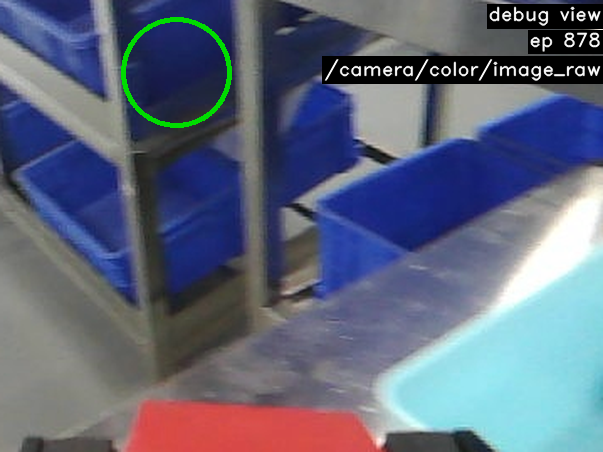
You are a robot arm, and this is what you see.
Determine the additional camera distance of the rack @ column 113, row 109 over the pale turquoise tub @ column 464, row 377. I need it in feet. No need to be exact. 3 ft.
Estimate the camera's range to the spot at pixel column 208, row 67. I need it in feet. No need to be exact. Approximately 4 ft.
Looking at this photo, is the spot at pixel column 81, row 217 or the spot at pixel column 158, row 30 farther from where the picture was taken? That would be the spot at pixel column 81, row 217.
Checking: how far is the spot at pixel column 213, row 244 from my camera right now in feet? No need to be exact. The spot at pixel column 213, row 244 sits about 5 ft away.
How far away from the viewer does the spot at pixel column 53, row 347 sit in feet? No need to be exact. About 6 ft from the camera.
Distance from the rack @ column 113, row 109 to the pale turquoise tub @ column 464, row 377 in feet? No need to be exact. I'd say 3 ft.
